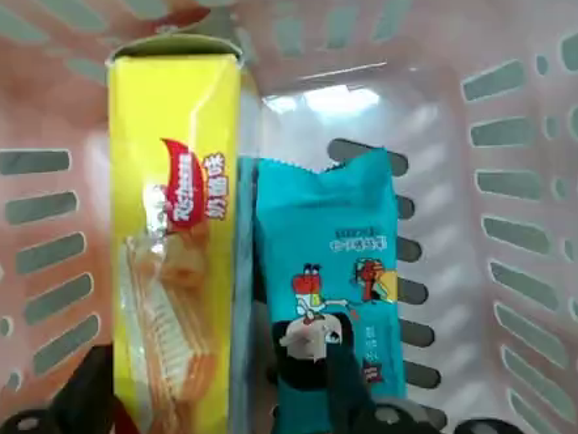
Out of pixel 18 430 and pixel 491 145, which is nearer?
pixel 18 430

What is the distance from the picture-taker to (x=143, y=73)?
11.8 cm

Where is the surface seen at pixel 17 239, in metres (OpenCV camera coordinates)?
(-0.088, 0.008, 0.159)

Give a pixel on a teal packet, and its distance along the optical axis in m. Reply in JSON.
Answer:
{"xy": [336, 246], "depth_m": 0.184}

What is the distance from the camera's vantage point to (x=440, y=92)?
0.20 metres

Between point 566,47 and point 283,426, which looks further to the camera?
point 283,426

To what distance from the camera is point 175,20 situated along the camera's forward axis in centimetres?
13.0

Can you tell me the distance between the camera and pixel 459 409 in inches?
8.80

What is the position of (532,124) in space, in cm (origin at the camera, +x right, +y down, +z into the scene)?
(6.9, -2.6, 14.6)

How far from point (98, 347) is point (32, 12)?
9.2 centimetres

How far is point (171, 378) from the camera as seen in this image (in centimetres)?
12.4

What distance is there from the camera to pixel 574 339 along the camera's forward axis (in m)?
0.15

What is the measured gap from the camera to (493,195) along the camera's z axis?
18.1cm

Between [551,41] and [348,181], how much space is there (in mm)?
83

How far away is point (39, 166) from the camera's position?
0.575 feet

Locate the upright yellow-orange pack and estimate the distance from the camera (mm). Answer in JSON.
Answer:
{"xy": [175, 259], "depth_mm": 120}
